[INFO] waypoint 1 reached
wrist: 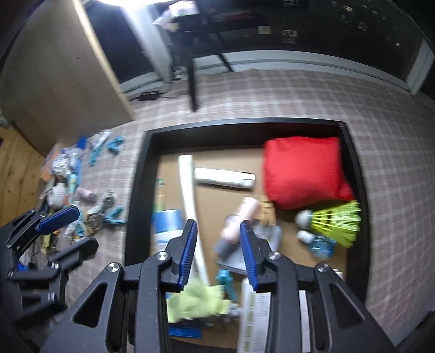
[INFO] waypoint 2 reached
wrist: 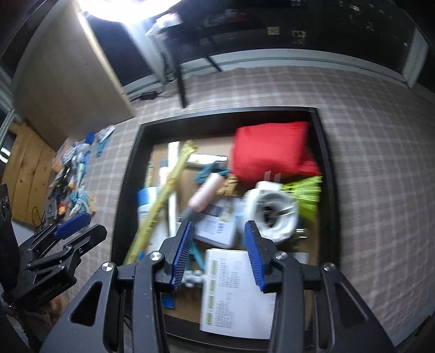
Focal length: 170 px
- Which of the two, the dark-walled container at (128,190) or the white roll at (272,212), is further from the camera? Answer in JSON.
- {"value": "dark-walled container"}
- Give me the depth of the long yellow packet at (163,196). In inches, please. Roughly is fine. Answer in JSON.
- {"value_in": 9}
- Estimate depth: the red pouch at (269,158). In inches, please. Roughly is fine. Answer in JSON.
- {"value_in": 7}
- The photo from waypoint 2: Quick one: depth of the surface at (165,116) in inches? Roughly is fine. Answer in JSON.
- {"value_in": 13}
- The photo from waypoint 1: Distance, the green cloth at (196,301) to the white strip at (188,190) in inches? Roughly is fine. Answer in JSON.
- {"value_in": 5}
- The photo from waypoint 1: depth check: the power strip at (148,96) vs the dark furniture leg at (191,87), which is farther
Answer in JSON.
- {"value": "power strip"}
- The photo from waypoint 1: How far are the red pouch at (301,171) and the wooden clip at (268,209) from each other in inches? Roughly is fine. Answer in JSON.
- {"value_in": 2}
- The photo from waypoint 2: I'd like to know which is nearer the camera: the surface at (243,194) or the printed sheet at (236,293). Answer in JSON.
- {"value": "printed sheet at (236,293)"}
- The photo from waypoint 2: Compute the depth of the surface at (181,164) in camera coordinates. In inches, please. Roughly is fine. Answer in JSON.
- {"value_in": 9}
